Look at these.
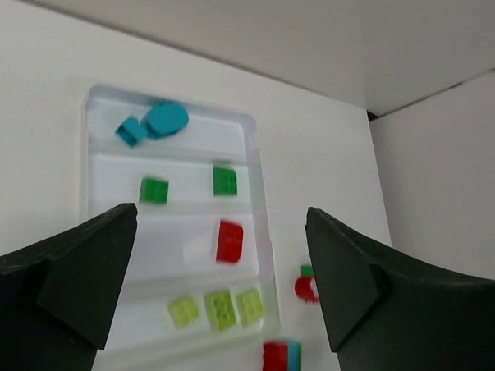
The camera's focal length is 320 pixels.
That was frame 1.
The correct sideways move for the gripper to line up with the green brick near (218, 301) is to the left.
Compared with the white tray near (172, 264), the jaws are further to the right in the image.
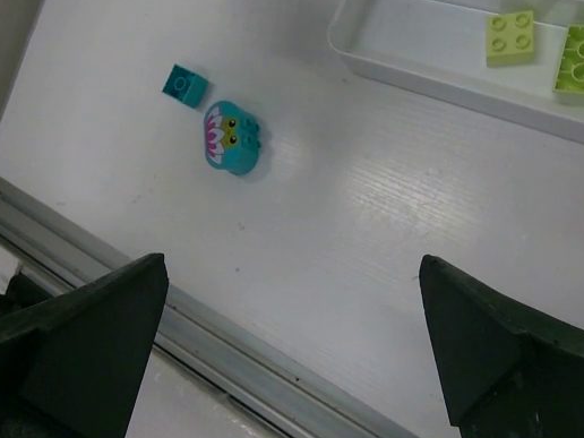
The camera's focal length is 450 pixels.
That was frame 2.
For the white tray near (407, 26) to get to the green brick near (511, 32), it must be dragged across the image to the right.
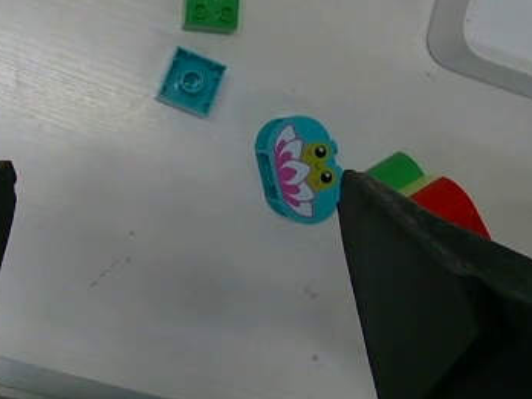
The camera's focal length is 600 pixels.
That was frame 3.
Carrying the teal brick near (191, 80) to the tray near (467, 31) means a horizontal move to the right in the frame.
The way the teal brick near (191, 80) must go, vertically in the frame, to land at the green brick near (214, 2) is up.
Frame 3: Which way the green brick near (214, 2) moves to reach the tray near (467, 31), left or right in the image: right.
